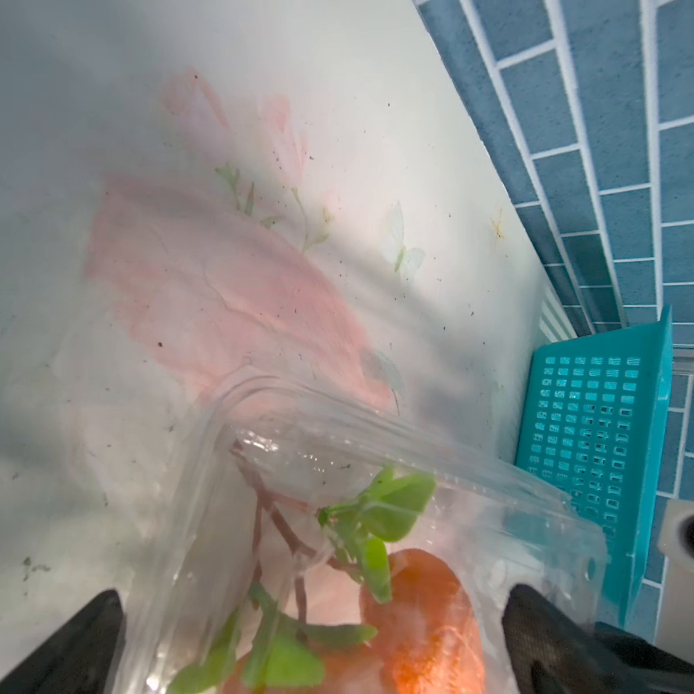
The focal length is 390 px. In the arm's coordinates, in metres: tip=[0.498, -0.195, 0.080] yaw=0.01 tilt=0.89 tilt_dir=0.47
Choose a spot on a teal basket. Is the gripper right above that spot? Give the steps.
Teal basket: pixel (599, 388)
Going straight down, the gripper lands at: (184, 510)
Offset right in the image ≈ 0.375 m
Offset up in the image ≈ 0.002 m
Image right, in the arm's axes = (cos(yaw), sin(yaw)) = (cos(0.01), sin(0.01)) = (1.000, 0.010)
Image up, in the arm's axes = (-sin(yaw), cos(yaw)) = (-0.010, 1.000)
Move = offset right * image right + offset up * image up = 0.375 * (1.000, 0.010) + 0.002 * (-0.010, 1.000) = (0.375, 0.006) m
Goal = tip + move = (0.498, -0.195) + (0.375, 0.006) = (0.873, -0.189) m
Distance to move = sqrt(0.375^2 + 0.006^2) = 0.375 m
Lined up (within 0.02 m)? 0.375 >= 0.02, so no
